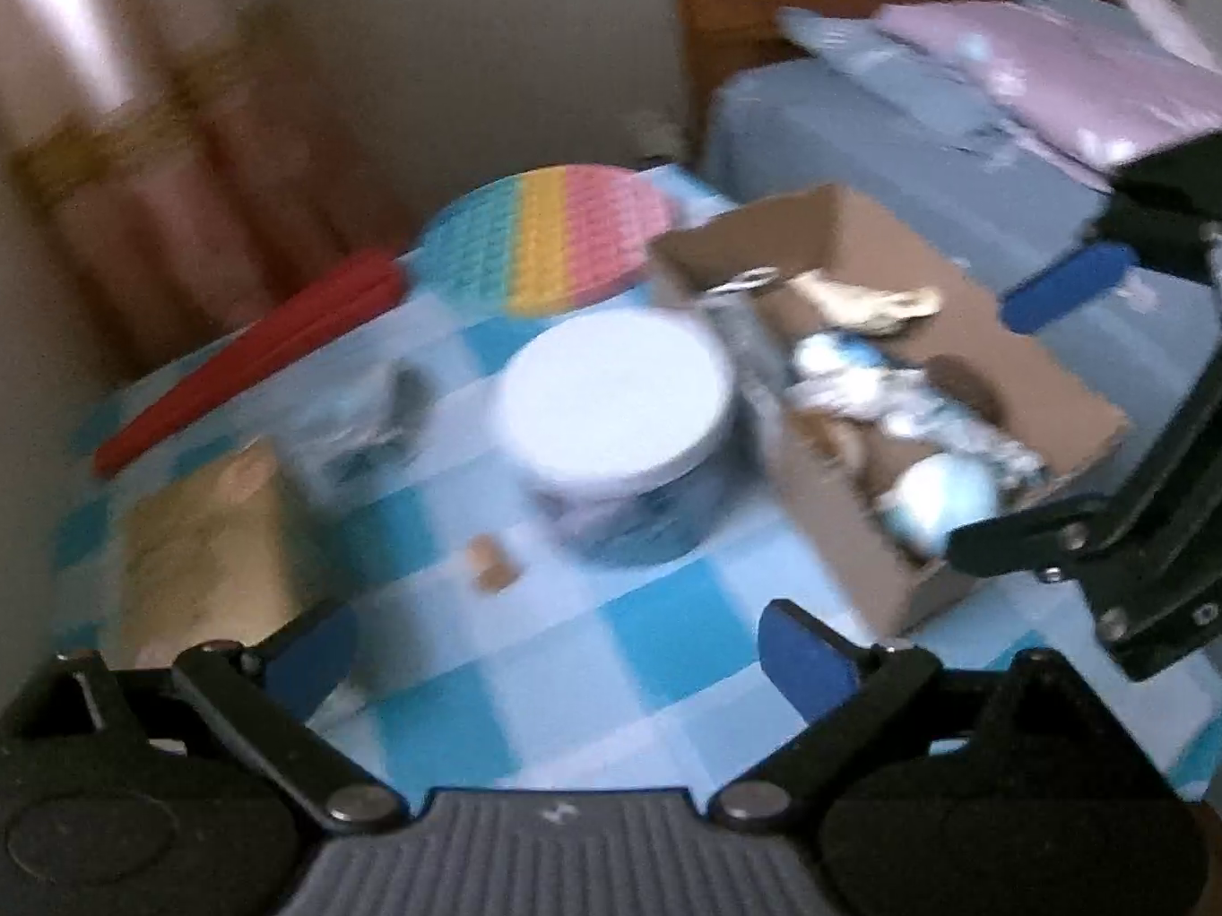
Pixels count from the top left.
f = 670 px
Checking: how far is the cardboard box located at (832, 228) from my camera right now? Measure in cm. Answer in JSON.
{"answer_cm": 37.4}
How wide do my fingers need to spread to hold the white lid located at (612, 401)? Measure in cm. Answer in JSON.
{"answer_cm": 9.7}
